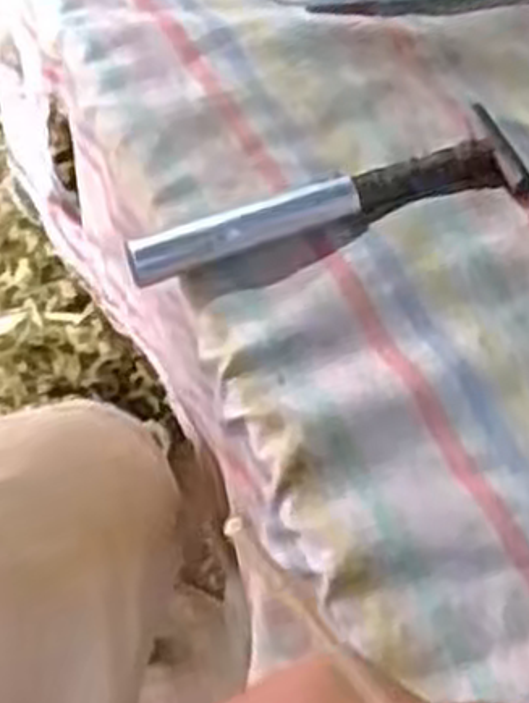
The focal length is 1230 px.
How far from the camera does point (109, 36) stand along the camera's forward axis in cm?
55.9

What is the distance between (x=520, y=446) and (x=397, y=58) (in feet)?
0.643

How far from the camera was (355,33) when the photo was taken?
54.9cm

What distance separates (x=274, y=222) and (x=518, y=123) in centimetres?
11.8

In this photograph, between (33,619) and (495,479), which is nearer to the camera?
(495,479)

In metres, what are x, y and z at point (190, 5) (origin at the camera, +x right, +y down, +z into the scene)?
(-0.035, -0.161, 0.568)

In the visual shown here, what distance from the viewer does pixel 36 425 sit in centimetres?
56.4

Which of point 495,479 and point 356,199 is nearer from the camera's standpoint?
point 495,479

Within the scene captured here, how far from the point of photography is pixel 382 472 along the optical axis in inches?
16.78

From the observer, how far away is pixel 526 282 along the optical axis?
465mm

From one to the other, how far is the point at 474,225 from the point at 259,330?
0.096 meters

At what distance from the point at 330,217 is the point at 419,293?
47mm

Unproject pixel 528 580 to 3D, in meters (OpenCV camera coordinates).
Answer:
(0.086, 0.074, 0.405)

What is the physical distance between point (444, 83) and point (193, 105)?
10.9 cm

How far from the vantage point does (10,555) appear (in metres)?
0.507

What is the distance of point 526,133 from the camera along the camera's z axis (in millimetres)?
504

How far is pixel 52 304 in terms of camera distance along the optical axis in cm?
104.2

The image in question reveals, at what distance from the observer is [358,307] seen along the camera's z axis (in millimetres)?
463

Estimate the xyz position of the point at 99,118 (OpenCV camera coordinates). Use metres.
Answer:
(-0.072, -0.101, 0.538)

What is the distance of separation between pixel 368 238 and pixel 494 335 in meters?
0.063
